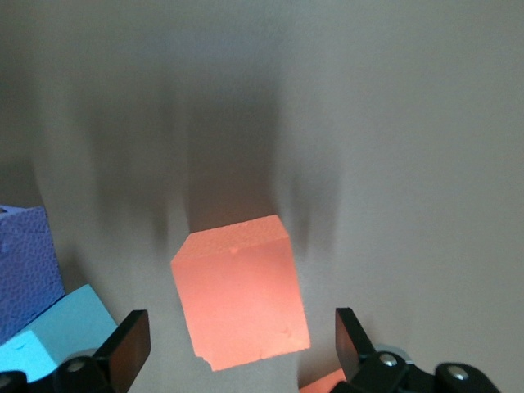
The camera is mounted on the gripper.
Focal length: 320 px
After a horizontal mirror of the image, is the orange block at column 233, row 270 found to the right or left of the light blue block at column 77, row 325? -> left
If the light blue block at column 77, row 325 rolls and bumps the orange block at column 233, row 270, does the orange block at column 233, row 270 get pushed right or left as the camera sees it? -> right
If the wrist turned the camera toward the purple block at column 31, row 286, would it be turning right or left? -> left
